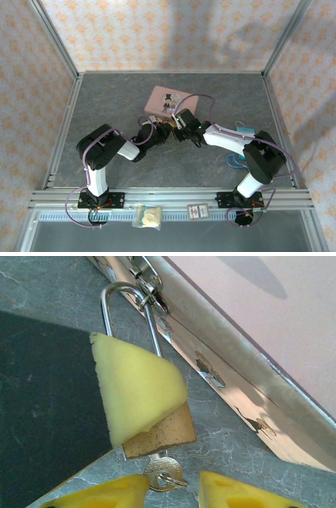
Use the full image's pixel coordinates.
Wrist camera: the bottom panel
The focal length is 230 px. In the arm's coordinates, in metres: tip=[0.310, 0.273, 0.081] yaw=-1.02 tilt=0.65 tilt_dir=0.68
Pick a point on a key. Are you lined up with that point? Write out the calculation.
Key: at (162, 472)
Where the gripper would land if it went straight down: (171, 482)
Gap right in the image ≈ -0.003 m
Gap up in the image ≈ 0.004 m
Image right, in the arm's axes = (cos(yaw), sin(yaw)) = (cos(-1.02), sin(-1.02)) = (0.523, -0.852)
Image up, in the arm's axes = (-sin(yaw), cos(yaw)) = (0.852, 0.523)
Move = gap right * image right + gap up * image up = -0.003 * (0.523, -0.852) + 0.004 * (0.852, 0.523) = (0.002, 0.005) m
New position = tip + move = (0.310, 0.273) + (0.002, 0.005) = (0.312, 0.278) m
Distance to move = sqrt(0.002^2 + 0.005^2) = 0.005 m
Lined up (within 0.02 m)? 0.005 < 0.02, so yes
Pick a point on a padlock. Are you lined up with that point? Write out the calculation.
Padlock: at (167, 432)
Where the gripper would land if it went straight down: (171, 482)
Gap right in the image ≈ 0.000 m
Gap up in the image ≈ 0.020 m
Image right, in the arm's axes = (cos(yaw), sin(yaw)) = (cos(-1.02), sin(-1.02)) = (0.523, -0.852)
Image up, in the arm's axes = (-sin(yaw), cos(yaw)) = (0.852, 0.523)
Move = gap right * image right + gap up * image up = 0.000 * (0.523, -0.852) + 0.020 * (0.852, 0.523) = (0.017, 0.010) m
New position = tip + move = (0.310, 0.273) + (0.017, 0.010) = (0.327, 0.283) m
Distance to move = sqrt(0.017^2 + 0.010^2) = 0.01972 m
Lined up (within 0.02 m)? 0.01972 < 0.02, so yes
